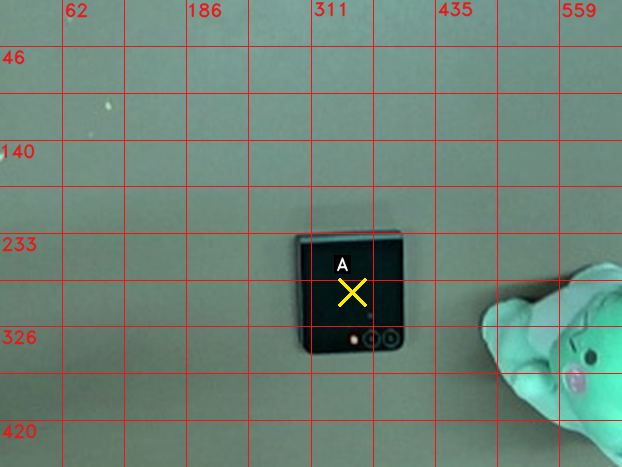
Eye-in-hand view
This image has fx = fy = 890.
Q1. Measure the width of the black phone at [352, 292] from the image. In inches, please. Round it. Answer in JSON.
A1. {"value_in": 3}

